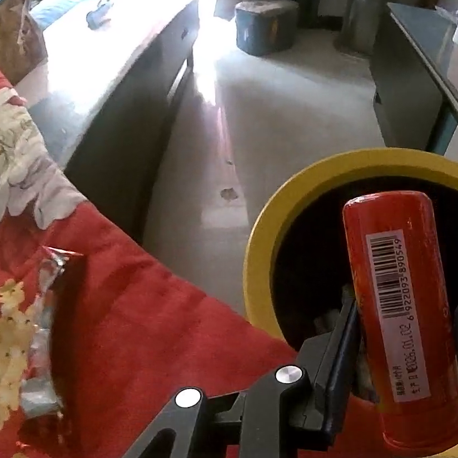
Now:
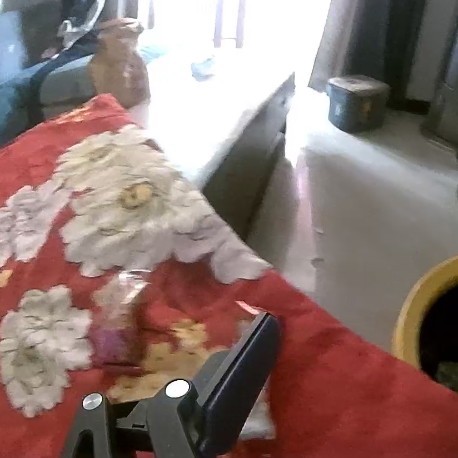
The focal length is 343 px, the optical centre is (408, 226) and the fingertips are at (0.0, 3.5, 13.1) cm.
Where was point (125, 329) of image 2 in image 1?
out of view
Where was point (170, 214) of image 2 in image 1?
[10, 167]
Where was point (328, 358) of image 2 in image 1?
[124, 304]
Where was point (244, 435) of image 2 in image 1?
[37, 412]
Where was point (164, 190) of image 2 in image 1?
[11, 144]
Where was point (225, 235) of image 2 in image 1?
[50, 174]
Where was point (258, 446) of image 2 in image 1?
[55, 425]
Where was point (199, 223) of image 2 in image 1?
[30, 168]
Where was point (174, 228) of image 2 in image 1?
[9, 181]
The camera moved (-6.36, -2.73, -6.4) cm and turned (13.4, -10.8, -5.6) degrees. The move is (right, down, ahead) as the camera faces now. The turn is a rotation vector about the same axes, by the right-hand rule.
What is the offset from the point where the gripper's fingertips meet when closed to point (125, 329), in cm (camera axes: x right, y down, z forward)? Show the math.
Same point in image 1: out of view, so can't triangulate
Depth ≈ 14.3 cm
Right of the camera ≈ -16.7 cm
Down from the camera ≈ 6.1 cm
Offset = (right, down, depth) − fingertips = (-16.7, 6.1, 14.3) − (0.0, 3.5, 13.1) = (-16.7, 2.6, 1.2) cm
Between the fingers? no
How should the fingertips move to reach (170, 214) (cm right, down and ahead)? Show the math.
Same point in image 1: (10, 167)
Lens distortion: too large to triangulate
Depth ≈ 23.8 cm
Right of the camera ≈ -20.1 cm
Down from the camera ≈ -1.0 cm
Offset = (right, down, depth) − fingertips = (-20.1, -1.0, 23.8) − (0.0, 3.5, 13.1) = (-20.1, -4.5, 10.7) cm
Between the fingers? no
